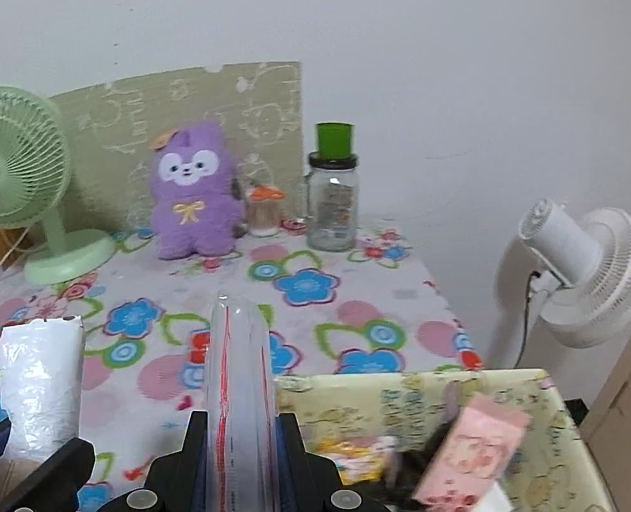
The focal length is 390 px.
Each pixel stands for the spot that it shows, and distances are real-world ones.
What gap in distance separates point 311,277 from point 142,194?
1.197 ft

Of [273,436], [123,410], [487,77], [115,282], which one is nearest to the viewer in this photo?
[273,436]

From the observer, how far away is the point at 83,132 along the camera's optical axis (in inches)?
23.28

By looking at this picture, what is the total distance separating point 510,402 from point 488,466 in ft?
0.237

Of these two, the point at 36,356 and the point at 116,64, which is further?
the point at 116,64

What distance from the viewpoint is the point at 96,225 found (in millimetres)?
672

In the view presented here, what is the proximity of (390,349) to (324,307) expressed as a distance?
101 millimetres

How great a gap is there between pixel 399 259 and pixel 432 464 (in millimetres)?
411

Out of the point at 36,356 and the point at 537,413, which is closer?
the point at 36,356

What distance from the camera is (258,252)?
1.938 ft

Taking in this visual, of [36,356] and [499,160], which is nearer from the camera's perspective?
[36,356]

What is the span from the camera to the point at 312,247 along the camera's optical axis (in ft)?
1.988

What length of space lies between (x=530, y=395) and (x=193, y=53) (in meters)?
0.645

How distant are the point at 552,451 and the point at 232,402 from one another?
21.6cm

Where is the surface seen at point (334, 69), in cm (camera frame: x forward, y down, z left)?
(61.2, -31.9, -4.4)

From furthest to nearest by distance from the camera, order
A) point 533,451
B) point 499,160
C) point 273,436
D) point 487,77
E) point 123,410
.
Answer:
point 499,160 > point 487,77 > point 123,410 > point 533,451 > point 273,436

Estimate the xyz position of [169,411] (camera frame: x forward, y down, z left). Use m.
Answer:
(0.309, 0.137, 0.128)

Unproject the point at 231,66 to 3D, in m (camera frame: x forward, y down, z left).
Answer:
(0.590, -0.322, 0.123)

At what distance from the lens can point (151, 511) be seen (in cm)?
6.2

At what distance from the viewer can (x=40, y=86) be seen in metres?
0.532

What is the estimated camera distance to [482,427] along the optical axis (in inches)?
7.12

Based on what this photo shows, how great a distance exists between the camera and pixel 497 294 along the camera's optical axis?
855mm

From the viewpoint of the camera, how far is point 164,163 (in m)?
0.571
